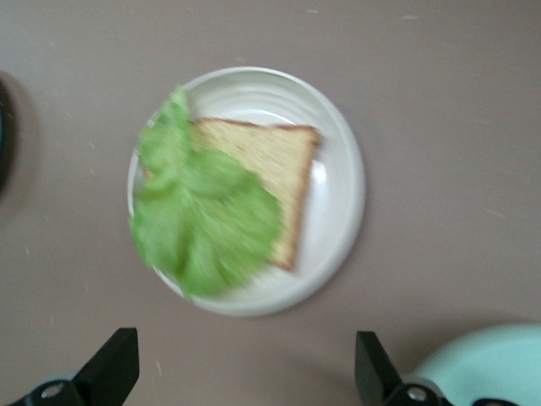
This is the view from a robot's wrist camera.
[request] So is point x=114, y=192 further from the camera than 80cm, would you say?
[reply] Nope
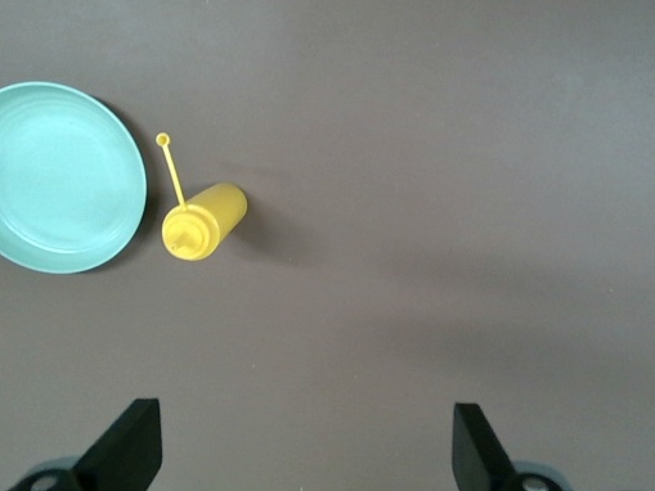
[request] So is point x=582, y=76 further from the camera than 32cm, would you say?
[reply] Yep
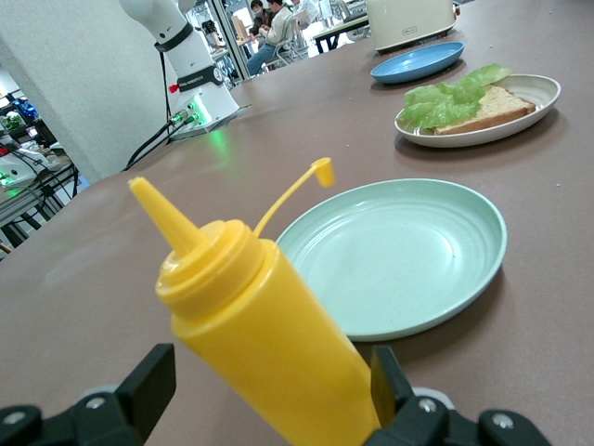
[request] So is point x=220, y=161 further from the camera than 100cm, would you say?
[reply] Nope
